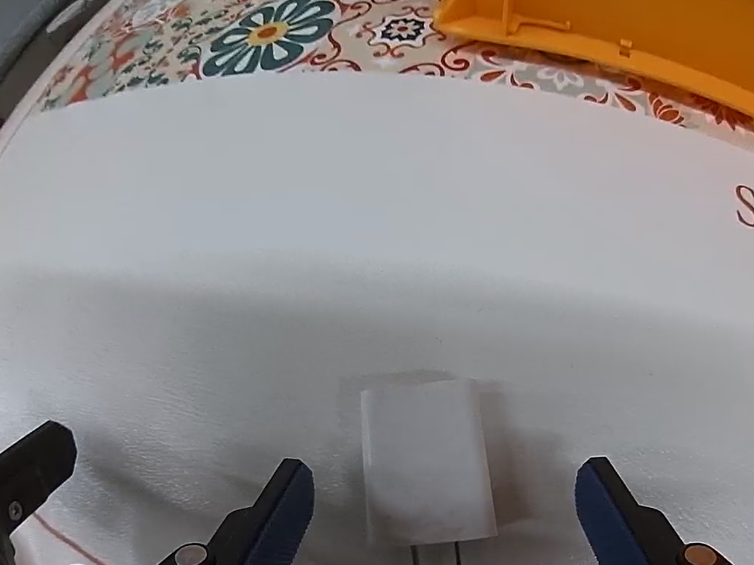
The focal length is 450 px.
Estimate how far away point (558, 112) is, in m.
0.186
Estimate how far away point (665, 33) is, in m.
0.161
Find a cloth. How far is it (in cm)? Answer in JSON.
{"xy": [268, 35], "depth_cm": 22.1}
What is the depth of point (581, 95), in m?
0.189
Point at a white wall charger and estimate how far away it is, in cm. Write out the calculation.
Location: (429, 463)
Edge pixels: (418, 381), (434, 544)
Apparent span = √((434 − 418)² + (544 − 381)²) = 164 px
Physical span ≈ 4.6 cm
Depth = focal length × physical span / apparent span = 450 × 4.6 / 164 = 12.6 cm
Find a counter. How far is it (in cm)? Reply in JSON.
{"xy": [363, 253], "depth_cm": 16.7}
